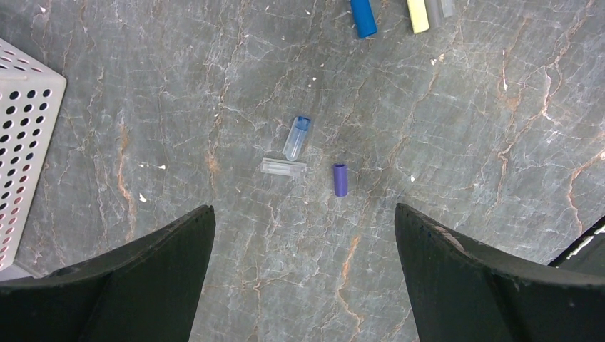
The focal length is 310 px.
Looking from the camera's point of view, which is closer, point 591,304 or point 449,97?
point 591,304

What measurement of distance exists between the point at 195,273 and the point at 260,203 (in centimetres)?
20.1

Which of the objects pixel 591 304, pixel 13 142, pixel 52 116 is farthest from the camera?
pixel 52 116

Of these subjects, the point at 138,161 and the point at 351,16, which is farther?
the point at 138,161

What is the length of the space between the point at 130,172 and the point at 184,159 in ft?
0.22

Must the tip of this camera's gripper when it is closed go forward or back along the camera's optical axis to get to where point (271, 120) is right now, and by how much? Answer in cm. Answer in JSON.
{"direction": "forward", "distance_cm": 14.8}

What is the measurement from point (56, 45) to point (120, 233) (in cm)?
20.7

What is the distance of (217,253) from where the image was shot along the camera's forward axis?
0.35 m

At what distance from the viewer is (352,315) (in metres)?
0.35

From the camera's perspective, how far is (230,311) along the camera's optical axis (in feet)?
1.21

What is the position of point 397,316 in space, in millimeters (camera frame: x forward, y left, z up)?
(339, -99, -160)

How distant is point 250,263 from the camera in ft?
1.13

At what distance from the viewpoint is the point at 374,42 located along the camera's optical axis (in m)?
0.27

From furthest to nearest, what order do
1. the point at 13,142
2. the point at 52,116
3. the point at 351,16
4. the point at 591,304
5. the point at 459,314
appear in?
the point at 52,116 > the point at 13,142 > the point at 351,16 > the point at 459,314 > the point at 591,304

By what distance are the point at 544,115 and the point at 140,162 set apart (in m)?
0.39

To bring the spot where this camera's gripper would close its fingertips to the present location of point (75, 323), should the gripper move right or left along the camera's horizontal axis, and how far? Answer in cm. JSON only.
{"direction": "left", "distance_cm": 4.3}

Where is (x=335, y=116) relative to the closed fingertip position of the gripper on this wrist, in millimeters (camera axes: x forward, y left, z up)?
(138, -28, 70)

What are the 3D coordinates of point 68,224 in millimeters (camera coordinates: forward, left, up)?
(364, 284, -62)

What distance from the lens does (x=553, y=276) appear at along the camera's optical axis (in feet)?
0.22

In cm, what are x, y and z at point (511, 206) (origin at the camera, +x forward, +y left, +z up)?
(28.9, -19.3, -3.3)

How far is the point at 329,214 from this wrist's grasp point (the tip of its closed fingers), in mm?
170

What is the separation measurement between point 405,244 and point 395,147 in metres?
0.17

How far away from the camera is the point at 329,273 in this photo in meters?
0.34

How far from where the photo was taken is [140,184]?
336 mm

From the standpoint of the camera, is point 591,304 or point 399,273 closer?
point 591,304

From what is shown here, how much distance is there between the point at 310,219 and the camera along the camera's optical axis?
32.0 cm

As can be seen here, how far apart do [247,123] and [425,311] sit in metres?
0.24
